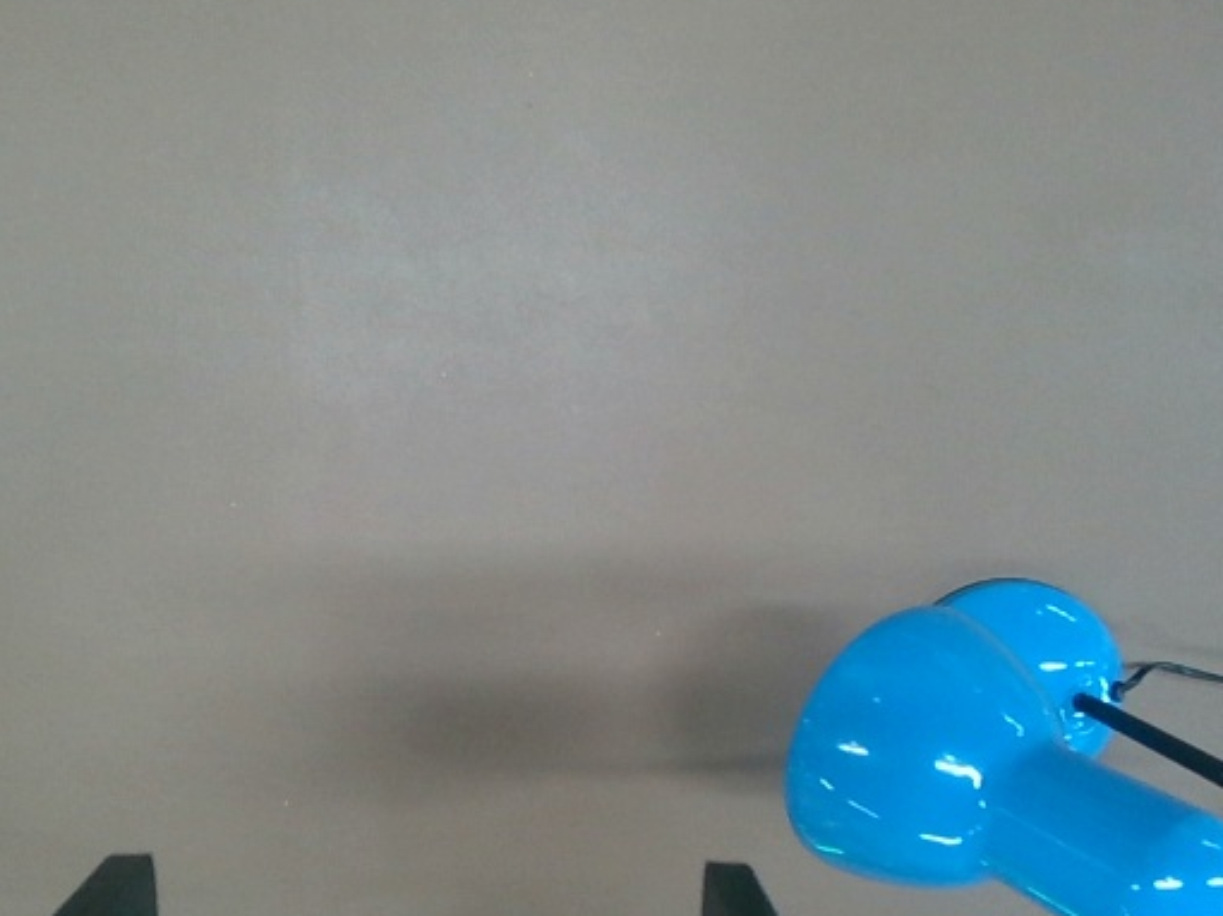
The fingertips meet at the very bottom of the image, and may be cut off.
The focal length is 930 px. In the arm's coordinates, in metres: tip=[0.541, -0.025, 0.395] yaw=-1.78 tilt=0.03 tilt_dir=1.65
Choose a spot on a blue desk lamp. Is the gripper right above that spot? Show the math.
Blue desk lamp: at (1001, 770)
Going straight down, the gripper lands at: (491, 560)
Gap right in the picture: about 0.182 m
Gap up in the picture: about -0.040 m
Picture right, in the arm's axes = (cos(yaw), sin(yaw)) = (cos(-1.78), sin(-1.78)) = (-0.208, -0.978)
Picture up, in the arm's axes = (-sin(yaw), cos(yaw)) = (0.978, -0.208)
Move = gap right * picture right + gap up * picture up = 0.182 * (-0.208, -0.978) + (-0.040) * (0.978, -0.208) = (-0.077, -0.170) m
New position = tip + move = (0.541, -0.025) + (-0.077, -0.170) = (0.464, -0.195) m
Distance to move = sqrt((-0.077)^2 + (-0.170)^2) = 0.187 m
Lined up (within 0.02 m)? 0.187 >= 0.02, so no
